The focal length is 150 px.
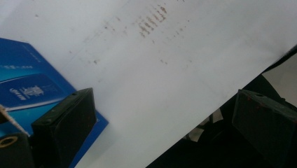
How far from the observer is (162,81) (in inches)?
13.88

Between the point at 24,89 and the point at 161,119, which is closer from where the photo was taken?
the point at 24,89

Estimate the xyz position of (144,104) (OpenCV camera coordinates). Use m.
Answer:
(-0.009, 0.046, 0.360)

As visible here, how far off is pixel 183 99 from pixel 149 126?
106mm

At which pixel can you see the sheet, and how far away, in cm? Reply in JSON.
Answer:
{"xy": [158, 65], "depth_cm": 34.6}

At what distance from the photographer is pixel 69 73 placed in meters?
0.349

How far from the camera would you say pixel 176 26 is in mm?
342

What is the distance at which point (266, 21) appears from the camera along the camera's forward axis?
0.336 meters

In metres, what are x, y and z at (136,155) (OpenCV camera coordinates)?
(-0.029, 0.179, 0.380)

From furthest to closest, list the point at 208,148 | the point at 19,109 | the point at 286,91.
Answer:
the point at 286,91 > the point at 208,148 > the point at 19,109

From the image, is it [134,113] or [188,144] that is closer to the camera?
[134,113]

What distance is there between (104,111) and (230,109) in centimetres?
38.1

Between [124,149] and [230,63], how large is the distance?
326 millimetres

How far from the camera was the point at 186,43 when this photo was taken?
34.5cm

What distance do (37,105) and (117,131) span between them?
19.4 cm

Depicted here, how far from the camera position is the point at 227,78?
35.2 cm

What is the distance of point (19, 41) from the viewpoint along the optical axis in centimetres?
33.6

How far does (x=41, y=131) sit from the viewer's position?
5.9cm

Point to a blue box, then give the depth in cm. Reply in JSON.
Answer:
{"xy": [28, 87], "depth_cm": 23.9}
